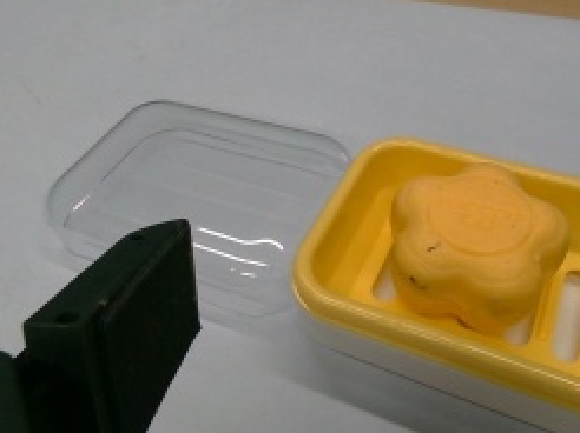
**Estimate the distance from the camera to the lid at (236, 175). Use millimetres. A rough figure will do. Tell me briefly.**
Close to 265 millimetres.

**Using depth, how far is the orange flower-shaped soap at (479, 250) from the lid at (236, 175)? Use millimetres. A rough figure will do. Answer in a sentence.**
My estimate is 144 millimetres.

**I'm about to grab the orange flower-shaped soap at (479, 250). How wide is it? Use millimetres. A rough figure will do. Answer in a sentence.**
That'd be about 59 millimetres.

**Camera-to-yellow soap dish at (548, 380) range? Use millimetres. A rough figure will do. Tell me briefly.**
Depth: 150 millimetres.

